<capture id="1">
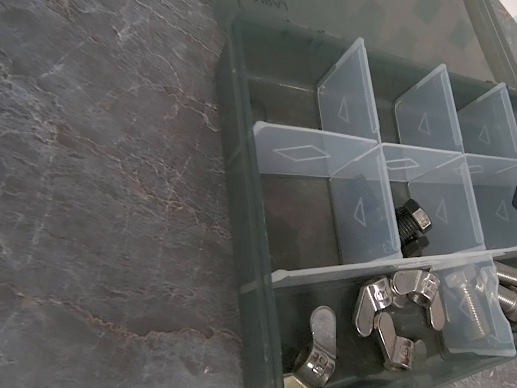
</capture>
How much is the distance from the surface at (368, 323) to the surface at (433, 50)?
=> 25.9 cm
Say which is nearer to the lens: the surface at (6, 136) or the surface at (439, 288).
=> the surface at (6, 136)
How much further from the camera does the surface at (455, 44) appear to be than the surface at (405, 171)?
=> 11.2 cm
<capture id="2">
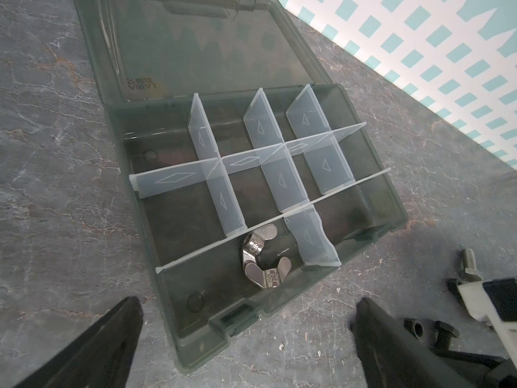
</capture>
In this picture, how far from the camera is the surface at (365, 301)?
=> 9.3 cm
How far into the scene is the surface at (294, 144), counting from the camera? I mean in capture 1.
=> 20.8 cm
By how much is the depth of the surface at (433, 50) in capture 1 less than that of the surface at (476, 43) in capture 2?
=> 8.5 cm
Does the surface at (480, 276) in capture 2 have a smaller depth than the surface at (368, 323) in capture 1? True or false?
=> false
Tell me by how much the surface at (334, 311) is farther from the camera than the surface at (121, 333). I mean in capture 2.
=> 17.5 cm
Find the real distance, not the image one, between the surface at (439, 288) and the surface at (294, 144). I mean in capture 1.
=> 14.8 cm
